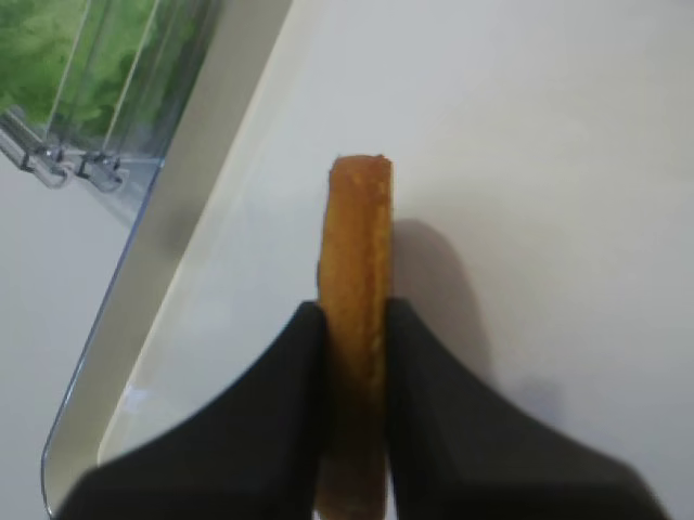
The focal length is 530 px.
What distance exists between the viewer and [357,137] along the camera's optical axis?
20.5cm

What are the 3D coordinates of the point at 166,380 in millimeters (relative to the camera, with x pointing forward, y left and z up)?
(256, 87, -70)

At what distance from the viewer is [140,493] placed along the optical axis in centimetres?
5.0

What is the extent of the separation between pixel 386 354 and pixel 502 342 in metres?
0.09

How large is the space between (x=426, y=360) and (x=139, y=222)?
17.9cm

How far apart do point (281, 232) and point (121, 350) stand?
0.11 meters

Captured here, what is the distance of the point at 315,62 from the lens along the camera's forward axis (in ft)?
0.71

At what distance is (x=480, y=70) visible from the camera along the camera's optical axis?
0.593 feet

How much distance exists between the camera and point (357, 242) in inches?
4.38

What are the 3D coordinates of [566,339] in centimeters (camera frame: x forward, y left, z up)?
(16.6, -6.8, -3.2)

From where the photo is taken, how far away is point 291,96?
22.2 cm

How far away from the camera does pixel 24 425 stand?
32.1 cm

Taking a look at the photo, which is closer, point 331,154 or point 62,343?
point 331,154

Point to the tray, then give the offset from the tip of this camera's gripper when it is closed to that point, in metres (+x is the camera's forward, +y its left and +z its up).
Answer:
[164,228], offset (0.119, 0.084, 0.031)

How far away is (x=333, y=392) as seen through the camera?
105 mm

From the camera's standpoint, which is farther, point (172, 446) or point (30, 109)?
point (30, 109)

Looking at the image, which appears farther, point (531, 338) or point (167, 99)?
point (167, 99)

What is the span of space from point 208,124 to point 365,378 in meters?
0.16
